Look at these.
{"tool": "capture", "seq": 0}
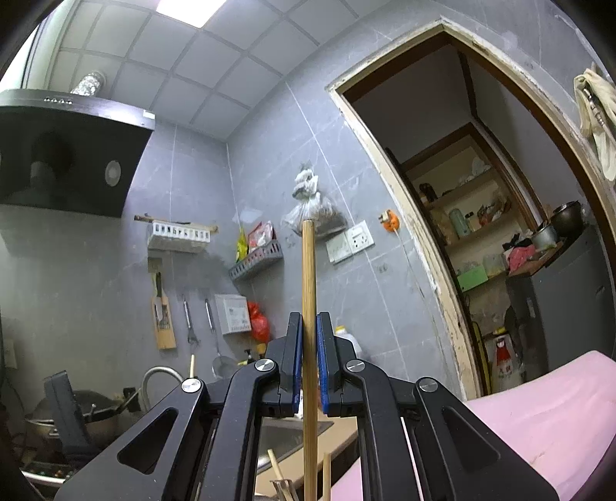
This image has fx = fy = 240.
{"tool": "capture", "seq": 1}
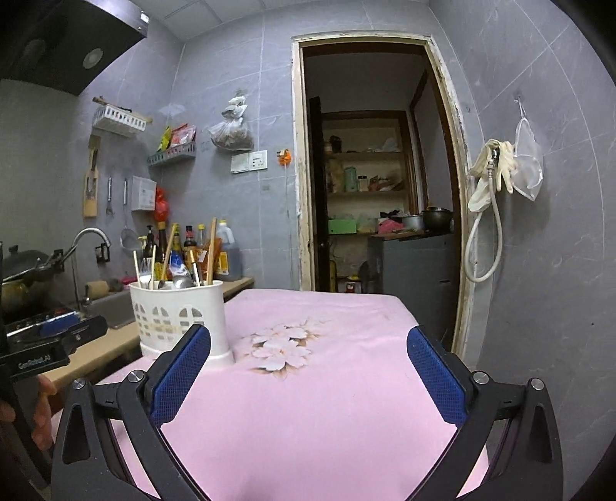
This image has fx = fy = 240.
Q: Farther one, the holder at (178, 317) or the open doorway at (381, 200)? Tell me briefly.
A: Looks like the open doorway.
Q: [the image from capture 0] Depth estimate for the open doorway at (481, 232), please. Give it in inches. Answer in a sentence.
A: Its depth is about 58.2 inches.
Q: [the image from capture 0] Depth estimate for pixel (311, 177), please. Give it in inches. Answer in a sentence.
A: Pixel (311, 177) sits about 34.2 inches away.
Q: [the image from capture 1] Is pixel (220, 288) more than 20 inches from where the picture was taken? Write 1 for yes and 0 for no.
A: 0
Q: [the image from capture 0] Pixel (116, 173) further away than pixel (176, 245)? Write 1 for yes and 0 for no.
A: 0
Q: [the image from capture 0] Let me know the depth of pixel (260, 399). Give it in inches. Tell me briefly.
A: Maybe 2.7 inches.
